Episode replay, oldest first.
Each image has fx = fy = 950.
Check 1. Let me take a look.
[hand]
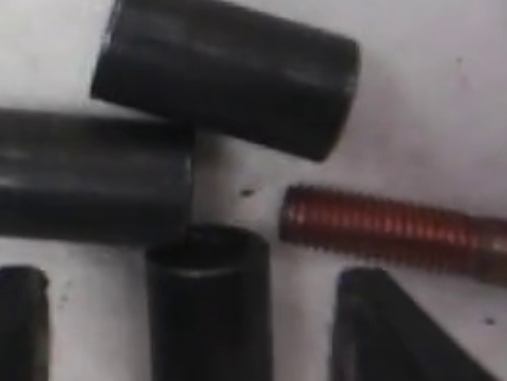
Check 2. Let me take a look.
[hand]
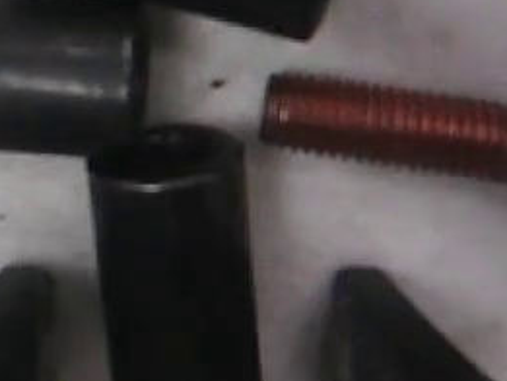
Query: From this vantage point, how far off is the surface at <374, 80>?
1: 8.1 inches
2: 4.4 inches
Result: 2
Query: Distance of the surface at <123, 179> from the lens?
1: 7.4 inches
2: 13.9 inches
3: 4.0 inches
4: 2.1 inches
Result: 3
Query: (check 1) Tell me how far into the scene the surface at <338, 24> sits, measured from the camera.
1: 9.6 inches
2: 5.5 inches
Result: 2
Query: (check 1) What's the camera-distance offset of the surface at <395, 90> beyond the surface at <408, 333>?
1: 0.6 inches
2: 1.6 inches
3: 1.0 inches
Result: 2
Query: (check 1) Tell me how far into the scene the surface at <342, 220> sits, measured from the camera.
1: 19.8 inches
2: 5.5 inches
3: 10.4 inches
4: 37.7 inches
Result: 2
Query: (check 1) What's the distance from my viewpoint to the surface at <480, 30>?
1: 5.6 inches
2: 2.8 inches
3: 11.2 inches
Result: 1
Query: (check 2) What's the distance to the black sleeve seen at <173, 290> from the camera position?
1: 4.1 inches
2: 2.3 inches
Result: 1
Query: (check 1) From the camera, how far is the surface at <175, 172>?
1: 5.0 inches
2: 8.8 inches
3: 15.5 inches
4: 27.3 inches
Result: 1
